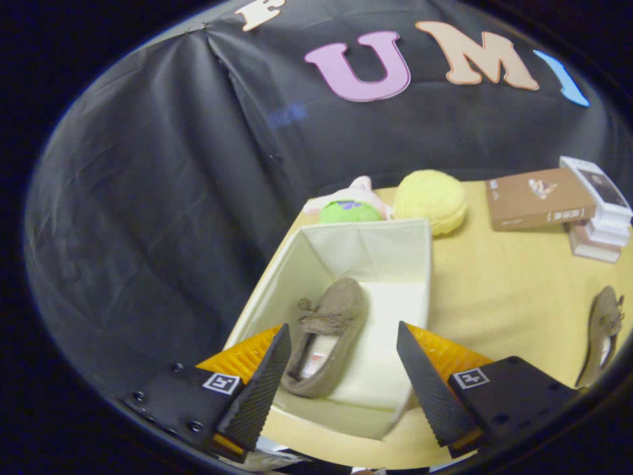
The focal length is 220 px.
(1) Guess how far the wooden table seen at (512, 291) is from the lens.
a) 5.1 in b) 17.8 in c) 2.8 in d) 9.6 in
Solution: d) 9.6 in
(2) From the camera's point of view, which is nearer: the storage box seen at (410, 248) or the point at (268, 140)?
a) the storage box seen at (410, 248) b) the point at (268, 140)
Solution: a) the storage box seen at (410, 248)
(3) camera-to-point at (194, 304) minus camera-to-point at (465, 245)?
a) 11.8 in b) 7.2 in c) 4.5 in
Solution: a) 11.8 in
